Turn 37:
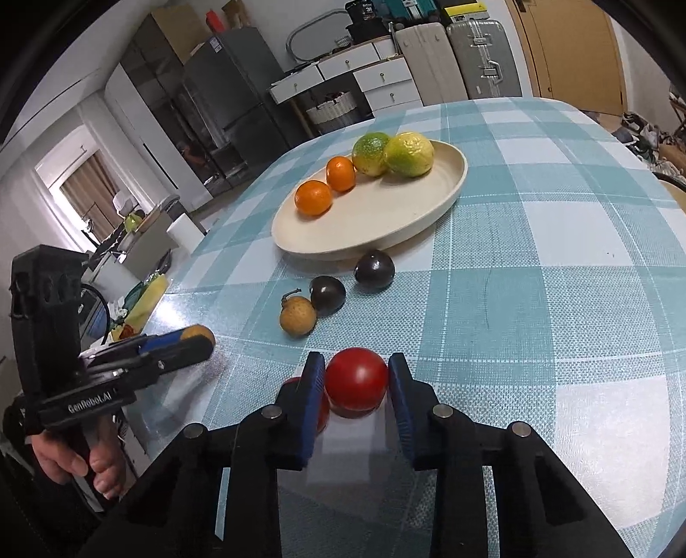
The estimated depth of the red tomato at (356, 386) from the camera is 11.0 cm.
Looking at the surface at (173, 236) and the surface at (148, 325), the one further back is the surface at (173, 236).
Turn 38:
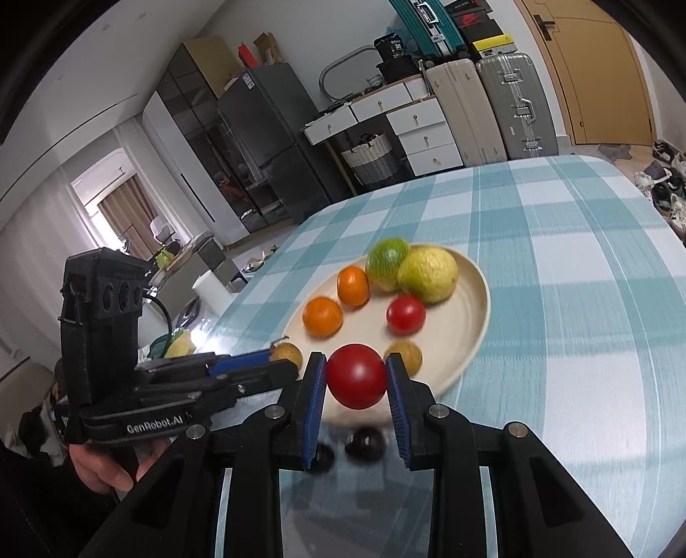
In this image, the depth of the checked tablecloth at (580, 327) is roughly 13.5 cm.
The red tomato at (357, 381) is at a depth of 11.2 cm.
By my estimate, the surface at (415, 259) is 21.8 cm from the camera.
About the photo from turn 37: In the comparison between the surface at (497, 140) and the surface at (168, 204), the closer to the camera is the surface at (497, 140).
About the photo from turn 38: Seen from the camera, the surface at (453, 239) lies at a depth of 29.9 cm.
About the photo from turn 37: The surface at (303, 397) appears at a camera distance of 8.5 cm.
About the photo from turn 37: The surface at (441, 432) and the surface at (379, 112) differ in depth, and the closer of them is the surface at (441, 432).
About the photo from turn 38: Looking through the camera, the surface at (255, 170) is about 238.3 cm away.
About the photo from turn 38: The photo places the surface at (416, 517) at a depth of 10.4 cm.
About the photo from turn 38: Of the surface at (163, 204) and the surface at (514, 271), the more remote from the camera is the surface at (163, 204).
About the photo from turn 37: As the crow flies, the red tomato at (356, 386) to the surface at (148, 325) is 40.5 cm.
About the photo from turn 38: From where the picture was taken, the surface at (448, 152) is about 147.5 cm away.
